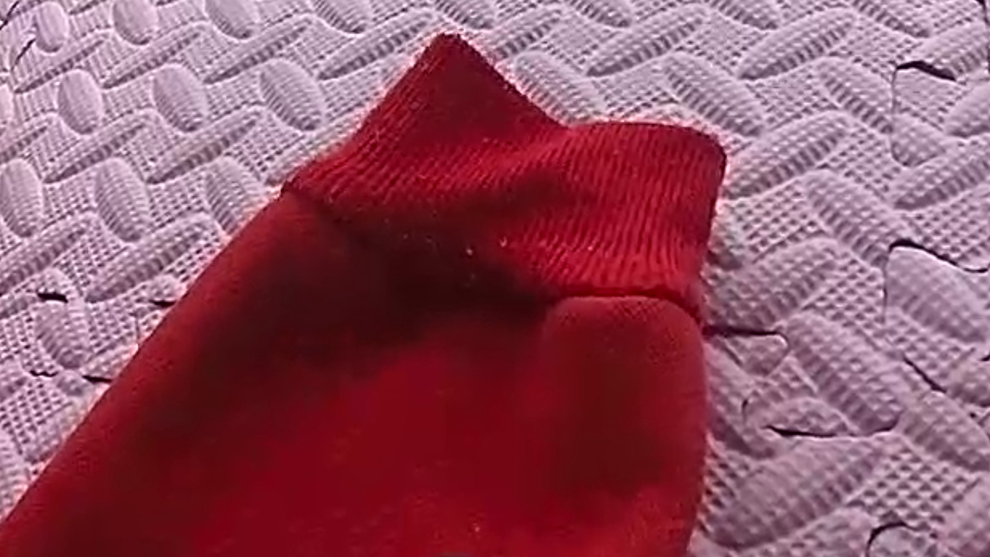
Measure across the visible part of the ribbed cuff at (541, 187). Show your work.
True size ≈ 6.8 cm
Opposite edges: (366, 119), (704, 250)
Size in the image = √((704 − 366)² + (250 − 119)²) = 362 px
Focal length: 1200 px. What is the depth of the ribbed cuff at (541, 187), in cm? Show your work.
Depth = focal length × true size / size in the image = 1200 × 6.8 / 362 = 22.5 cm
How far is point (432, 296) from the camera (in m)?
0.214
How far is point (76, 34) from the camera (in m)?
0.335
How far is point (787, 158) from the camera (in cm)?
25.0
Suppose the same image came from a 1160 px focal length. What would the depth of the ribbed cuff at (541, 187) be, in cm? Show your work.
Depth = focal length × true size / size in the image = 1160 × 6.8 / 362 = 21.8 cm
